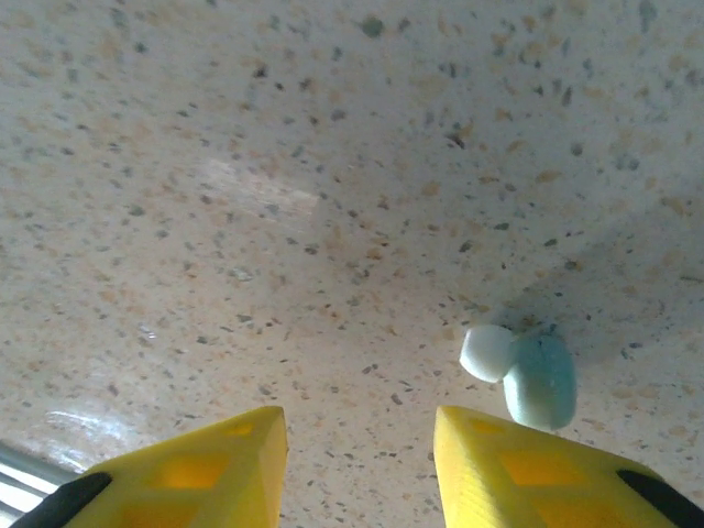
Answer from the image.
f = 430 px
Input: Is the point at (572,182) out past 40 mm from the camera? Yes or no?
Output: yes
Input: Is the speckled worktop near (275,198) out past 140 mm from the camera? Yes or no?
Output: no
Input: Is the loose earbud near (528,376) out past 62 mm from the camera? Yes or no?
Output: yes
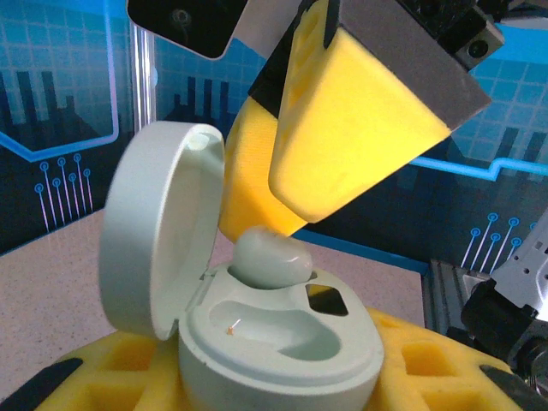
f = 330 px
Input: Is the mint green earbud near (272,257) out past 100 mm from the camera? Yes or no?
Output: no
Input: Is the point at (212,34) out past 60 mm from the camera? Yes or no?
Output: yes
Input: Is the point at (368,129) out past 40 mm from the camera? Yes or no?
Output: yes
